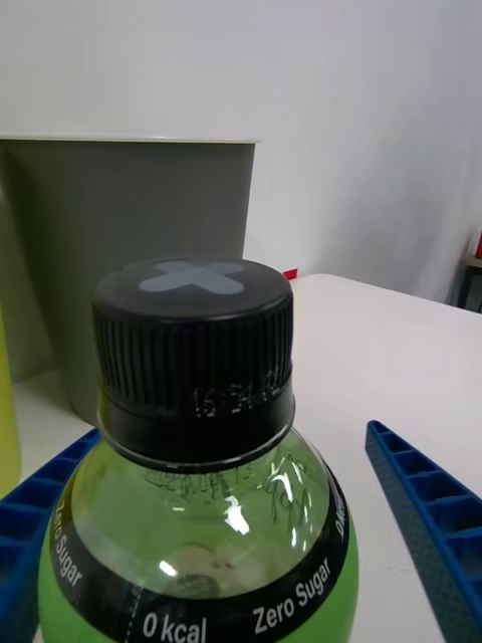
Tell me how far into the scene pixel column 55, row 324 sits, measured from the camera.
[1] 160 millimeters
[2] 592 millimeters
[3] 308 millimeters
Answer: 3
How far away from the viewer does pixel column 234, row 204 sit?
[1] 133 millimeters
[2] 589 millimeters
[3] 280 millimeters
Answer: 3
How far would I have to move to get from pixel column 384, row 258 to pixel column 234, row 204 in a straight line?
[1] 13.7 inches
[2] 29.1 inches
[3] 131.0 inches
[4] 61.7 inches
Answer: 2
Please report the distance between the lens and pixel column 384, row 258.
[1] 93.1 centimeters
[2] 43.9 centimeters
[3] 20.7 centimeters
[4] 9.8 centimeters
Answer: 1
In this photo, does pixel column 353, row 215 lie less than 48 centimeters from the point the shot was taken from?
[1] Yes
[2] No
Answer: 2
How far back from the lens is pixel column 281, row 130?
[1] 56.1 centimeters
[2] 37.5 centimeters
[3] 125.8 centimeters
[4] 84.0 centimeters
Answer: 1
